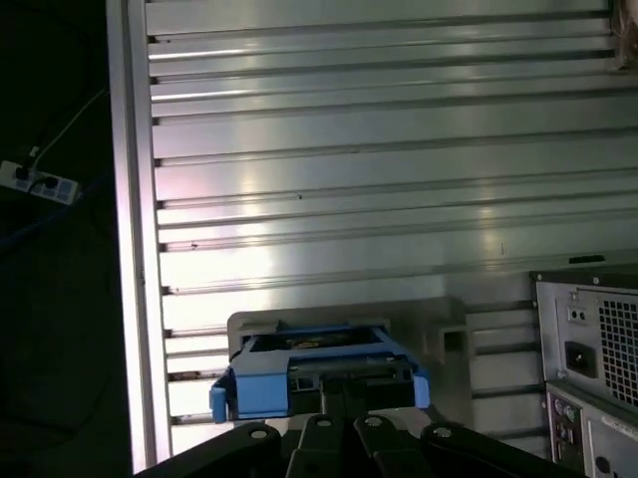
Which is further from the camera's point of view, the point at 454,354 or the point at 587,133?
the point at 587,133

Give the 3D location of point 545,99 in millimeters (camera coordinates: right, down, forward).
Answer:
(222, -142, 380)

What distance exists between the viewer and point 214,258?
36.7 centimetres

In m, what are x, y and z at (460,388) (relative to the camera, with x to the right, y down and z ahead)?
(0.131, 0.133, 0.361)

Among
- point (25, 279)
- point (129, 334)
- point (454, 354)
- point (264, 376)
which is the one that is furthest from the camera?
point (25, 279)

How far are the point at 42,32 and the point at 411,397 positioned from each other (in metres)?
1.533

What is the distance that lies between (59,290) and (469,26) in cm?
125.4

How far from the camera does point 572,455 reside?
0.328 metres

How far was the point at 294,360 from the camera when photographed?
9.36 inches

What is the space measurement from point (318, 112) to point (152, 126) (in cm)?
15.8

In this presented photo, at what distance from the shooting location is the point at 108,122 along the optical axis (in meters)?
1.194

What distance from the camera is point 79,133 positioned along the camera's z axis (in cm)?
119.1

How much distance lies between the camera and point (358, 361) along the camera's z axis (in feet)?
0.744

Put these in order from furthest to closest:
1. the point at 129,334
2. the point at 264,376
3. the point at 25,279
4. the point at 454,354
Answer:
the point at 25,279, the point at 129,334, the point at 454,354, the point at 264,376

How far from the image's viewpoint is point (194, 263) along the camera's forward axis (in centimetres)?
36.7

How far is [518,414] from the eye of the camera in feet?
1.200

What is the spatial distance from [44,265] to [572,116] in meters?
1.334

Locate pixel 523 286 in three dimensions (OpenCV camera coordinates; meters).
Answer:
(0.195, 0.039, 0.371)

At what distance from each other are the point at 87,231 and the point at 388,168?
110.1 centimetres

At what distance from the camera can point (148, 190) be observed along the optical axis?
36.7cm

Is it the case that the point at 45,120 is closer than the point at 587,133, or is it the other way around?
the point at 587,133

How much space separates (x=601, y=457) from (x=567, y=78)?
337 mm

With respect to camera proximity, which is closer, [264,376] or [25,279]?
[264,376]
